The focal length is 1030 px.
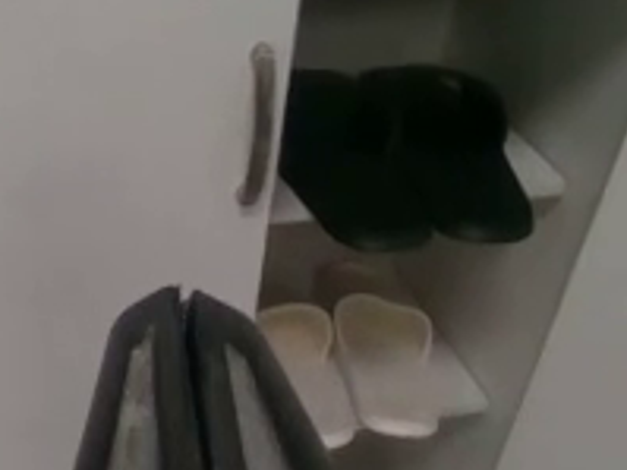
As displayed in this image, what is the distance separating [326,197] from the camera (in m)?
0.677

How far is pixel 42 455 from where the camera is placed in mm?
623

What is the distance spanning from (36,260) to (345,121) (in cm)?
27.6

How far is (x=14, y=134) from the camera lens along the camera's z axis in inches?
19.38

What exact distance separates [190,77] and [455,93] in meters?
0.296

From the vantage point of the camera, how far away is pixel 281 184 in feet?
2.295

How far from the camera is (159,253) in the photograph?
0.570m

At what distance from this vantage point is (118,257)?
1.837ft

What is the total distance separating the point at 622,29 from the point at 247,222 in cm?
26.6

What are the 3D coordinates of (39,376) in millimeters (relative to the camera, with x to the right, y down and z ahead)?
(-159, 81, 584)

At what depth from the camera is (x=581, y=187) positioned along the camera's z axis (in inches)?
28.94

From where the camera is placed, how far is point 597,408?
0.752 metres

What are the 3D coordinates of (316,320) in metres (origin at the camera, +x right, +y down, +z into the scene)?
(0.000, 0.070, 0.855)

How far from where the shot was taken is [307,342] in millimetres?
858

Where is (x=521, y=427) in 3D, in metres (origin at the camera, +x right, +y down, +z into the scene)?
(0.147, 0.141, 0.783)
